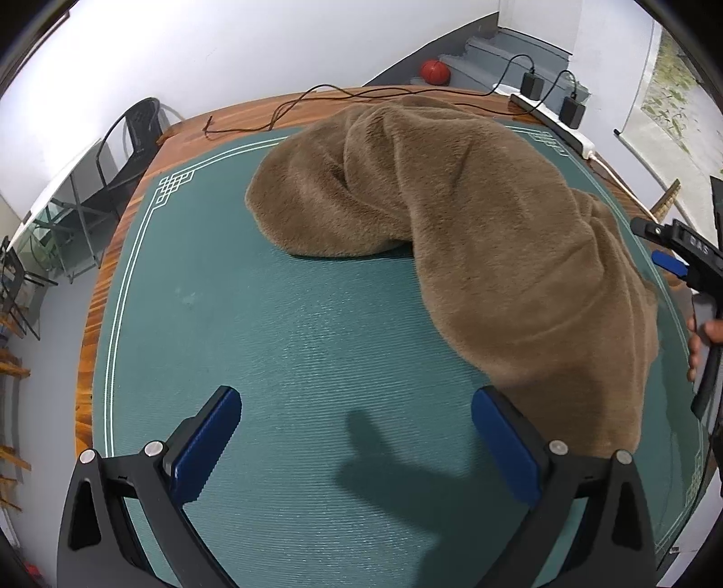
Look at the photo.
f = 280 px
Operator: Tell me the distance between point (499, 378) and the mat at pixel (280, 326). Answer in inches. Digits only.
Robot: 6.6
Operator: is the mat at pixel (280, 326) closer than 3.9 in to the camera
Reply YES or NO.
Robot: NO
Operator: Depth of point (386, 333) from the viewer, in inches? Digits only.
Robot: 8.2
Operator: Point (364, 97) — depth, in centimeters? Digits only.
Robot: 43.5
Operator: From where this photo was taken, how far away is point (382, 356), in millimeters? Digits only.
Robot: 200
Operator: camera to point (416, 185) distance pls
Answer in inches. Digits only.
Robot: 6.2
